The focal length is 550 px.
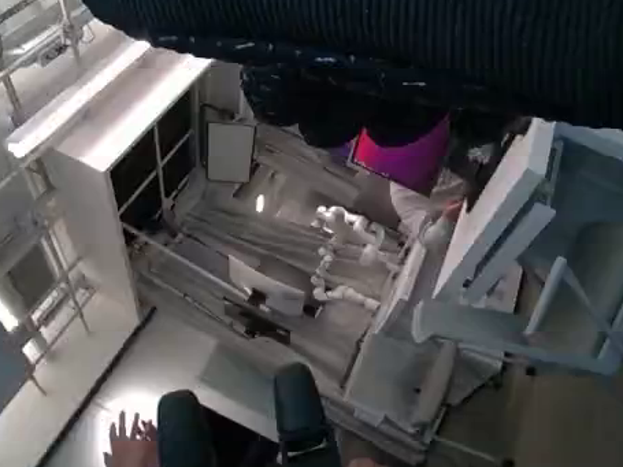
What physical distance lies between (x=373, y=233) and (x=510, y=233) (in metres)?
2.250

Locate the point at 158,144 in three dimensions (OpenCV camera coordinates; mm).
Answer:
(-1136, -663, 4090)

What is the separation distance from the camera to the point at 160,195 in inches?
179.10

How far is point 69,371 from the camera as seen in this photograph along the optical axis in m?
4.170

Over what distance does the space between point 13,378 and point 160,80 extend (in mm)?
1923

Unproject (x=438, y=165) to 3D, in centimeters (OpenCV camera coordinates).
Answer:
(45.9, -24.7, 195.6)

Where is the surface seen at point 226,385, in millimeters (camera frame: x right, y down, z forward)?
(-658, 1180, 4398)

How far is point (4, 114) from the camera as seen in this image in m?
2.650

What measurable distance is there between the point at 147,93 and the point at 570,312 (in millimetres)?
2709

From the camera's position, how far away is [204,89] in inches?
174.87

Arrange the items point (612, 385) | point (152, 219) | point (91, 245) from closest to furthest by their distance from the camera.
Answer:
point (612, 385), point (91, 245), point (152, 219)

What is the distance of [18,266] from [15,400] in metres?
1.273

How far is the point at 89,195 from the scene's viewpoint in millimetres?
3181

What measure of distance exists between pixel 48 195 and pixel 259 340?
6.324 ft

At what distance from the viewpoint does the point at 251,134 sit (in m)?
4.353

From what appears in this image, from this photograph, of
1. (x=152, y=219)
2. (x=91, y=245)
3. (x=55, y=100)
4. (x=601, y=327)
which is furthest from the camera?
(x=152, y=219)

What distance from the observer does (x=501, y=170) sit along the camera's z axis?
5.199 feet

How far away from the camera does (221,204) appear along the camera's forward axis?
5.020 m

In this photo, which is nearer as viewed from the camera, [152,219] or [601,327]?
[601,327]

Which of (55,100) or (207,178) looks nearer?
(55,100)

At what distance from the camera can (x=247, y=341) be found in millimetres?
4365

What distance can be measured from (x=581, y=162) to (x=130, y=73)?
273.3 cm
